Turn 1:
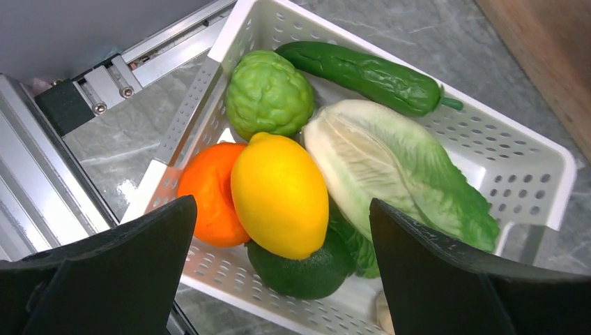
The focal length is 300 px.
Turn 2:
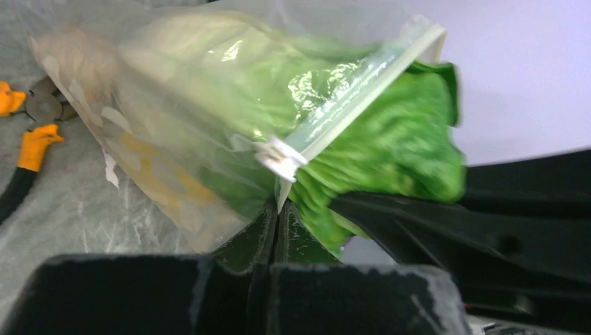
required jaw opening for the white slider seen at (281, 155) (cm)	1.1
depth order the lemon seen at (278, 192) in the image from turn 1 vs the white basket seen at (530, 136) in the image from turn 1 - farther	white basket
